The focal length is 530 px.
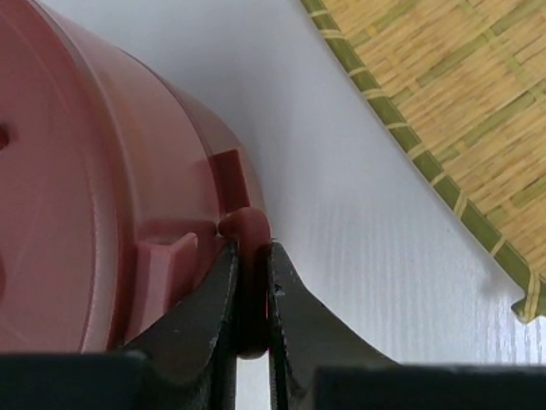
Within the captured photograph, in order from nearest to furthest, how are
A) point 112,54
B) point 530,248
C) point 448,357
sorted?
point 112,54 < point 530,248 < point 448,357

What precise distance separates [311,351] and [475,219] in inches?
6.78

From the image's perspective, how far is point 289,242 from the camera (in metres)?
0.264

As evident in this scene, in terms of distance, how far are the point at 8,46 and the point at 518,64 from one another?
8.43 inches

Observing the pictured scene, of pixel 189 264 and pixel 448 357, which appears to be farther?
pixel 448 357

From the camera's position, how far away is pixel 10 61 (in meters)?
0.111

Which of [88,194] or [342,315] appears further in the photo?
[342,315]

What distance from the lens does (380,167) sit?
0.839ft

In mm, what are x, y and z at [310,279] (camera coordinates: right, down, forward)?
(18, 36, 262)

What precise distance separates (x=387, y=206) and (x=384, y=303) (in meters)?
0.046

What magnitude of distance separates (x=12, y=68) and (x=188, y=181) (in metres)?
0.051

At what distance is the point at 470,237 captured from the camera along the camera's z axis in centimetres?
24.7

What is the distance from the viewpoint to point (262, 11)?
269mm

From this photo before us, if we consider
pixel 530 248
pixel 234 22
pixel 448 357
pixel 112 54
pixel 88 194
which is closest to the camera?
pixel 88 194

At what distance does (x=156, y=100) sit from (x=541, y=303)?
17.0 cm

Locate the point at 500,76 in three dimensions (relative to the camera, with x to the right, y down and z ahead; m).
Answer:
(0.104, -0.059, 0.240)

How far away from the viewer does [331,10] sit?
24.8 cm

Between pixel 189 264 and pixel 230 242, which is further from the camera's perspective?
pixel 230 242

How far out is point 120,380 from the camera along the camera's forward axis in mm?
34

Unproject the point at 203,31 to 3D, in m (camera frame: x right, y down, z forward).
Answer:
(-0.037, -0.091, 0.275)

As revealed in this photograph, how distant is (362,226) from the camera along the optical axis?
0.257 metres

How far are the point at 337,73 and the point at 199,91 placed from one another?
0.072m

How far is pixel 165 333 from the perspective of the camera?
8.8 centimetres
